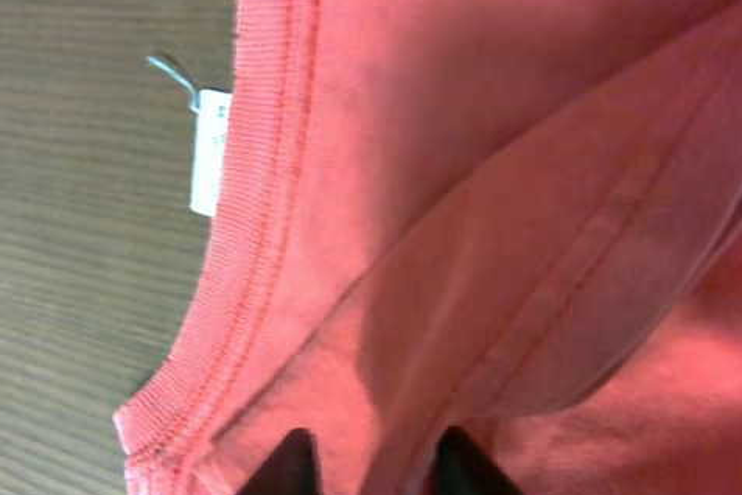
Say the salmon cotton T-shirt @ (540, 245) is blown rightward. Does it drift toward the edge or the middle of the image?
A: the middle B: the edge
B
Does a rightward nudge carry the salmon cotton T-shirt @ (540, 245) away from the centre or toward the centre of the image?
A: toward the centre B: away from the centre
B
